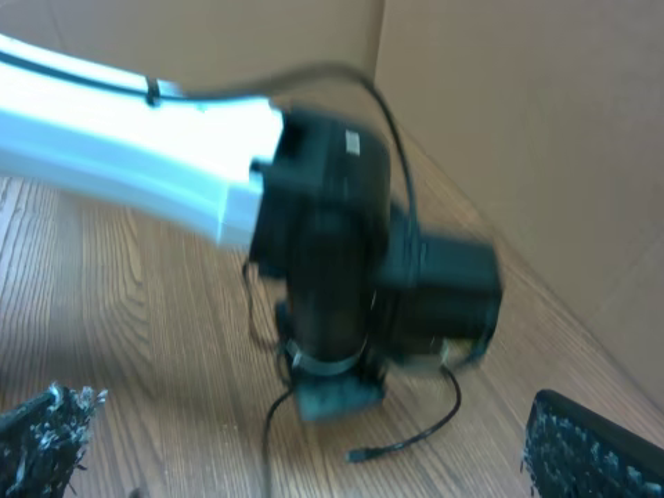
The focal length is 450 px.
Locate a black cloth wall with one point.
This image doesn't seem to have a black cloth wall in it.
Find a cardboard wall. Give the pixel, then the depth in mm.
(592, 139), 539 millimetres
